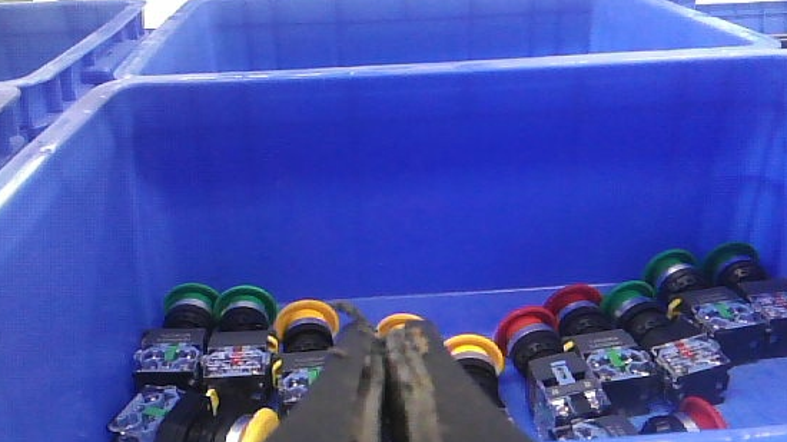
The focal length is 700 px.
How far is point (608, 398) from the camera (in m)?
0.37
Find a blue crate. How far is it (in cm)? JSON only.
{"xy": [412, 26], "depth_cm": 68.0}
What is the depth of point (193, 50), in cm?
61.2
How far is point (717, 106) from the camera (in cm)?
44.2
